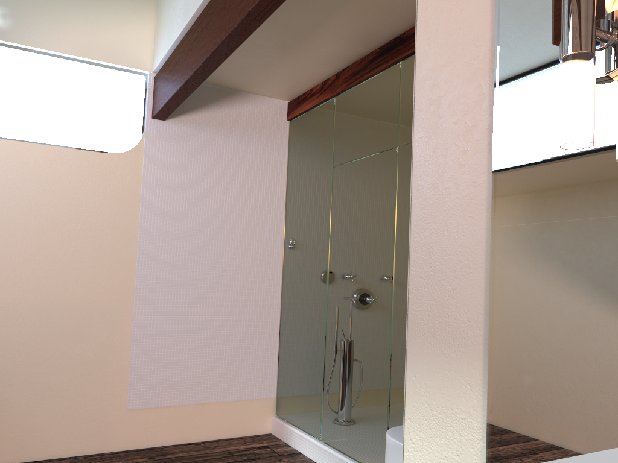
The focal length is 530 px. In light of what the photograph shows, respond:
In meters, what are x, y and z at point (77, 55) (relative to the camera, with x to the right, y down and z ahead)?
(-1.49, -1.27, 3.44)

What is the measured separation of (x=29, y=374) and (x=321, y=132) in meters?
2.40

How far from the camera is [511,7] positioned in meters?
0.92

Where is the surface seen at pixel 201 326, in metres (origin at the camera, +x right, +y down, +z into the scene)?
(-0.75, 0.51, 3.73)

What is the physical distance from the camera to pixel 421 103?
113 centimetres

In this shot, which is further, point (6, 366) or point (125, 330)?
point (125, 330)

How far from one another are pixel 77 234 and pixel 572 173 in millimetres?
3168

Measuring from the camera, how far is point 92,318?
3.39 meters

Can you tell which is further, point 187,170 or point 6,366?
point 187,170

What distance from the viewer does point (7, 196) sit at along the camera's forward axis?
3187mm

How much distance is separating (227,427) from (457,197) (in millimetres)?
3256

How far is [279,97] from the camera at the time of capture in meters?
4.06

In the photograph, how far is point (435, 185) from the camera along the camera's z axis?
106 cm

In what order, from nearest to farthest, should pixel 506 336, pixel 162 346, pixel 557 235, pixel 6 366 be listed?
pixel 557 235, pixel 506 336, pixel 6 366, pixel 162 346

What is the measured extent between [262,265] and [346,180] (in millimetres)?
1017

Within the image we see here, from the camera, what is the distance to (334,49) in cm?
320

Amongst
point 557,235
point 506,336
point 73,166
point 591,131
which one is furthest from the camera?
point 73,166

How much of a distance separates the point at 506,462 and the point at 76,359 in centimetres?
307

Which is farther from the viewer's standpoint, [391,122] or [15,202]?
[15,202]

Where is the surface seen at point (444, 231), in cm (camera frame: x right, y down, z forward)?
(26, -4, 103)

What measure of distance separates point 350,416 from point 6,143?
2.61m

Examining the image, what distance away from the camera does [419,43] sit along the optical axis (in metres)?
1.16

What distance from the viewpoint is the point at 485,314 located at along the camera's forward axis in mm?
929
